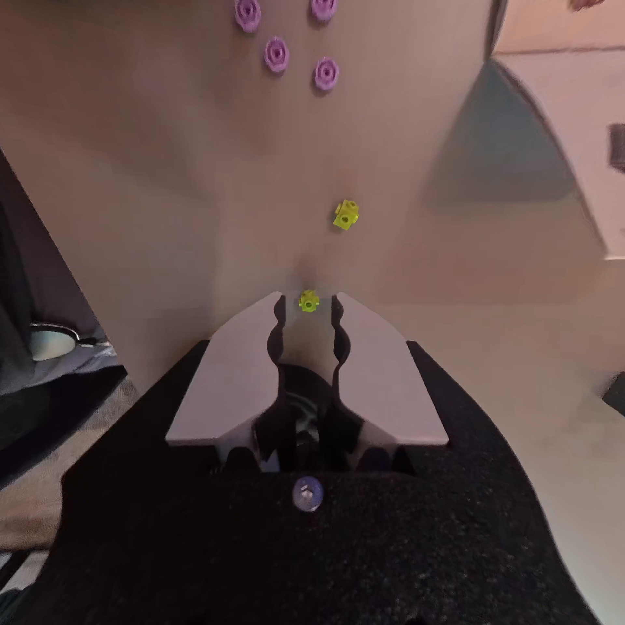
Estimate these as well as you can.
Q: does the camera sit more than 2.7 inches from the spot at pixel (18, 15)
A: Yes
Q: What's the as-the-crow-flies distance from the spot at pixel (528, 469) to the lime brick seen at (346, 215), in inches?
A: About 9.8 inches
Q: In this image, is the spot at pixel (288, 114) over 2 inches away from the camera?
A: Yes
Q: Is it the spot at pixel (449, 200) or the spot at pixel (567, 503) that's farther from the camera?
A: The spot at pixel (567, 503)
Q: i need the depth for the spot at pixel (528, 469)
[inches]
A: About 8.3 inches
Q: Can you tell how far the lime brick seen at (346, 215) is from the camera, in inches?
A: About 4.9 inches
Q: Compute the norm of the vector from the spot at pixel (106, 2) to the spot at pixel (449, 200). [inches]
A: About 6.6 inches
